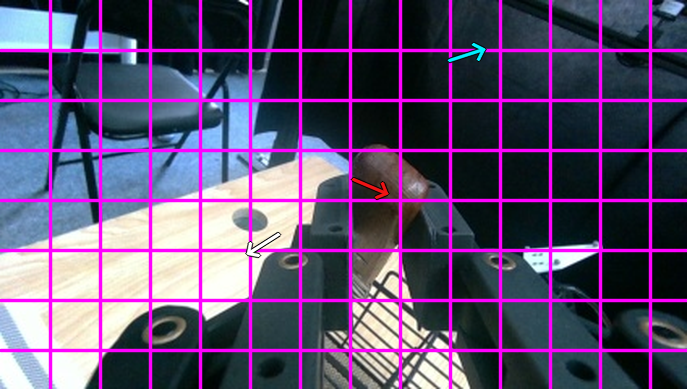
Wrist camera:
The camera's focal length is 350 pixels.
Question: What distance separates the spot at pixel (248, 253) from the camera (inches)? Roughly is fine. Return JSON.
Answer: {"estimate_in": 18}

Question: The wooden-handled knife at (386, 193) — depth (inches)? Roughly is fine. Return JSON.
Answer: {"estimate_in": 3}

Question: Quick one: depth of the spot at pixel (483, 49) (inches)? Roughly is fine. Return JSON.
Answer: {"estimate_in": 47}

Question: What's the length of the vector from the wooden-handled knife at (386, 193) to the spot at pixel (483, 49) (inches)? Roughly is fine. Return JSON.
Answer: {"estimate_in": 51}

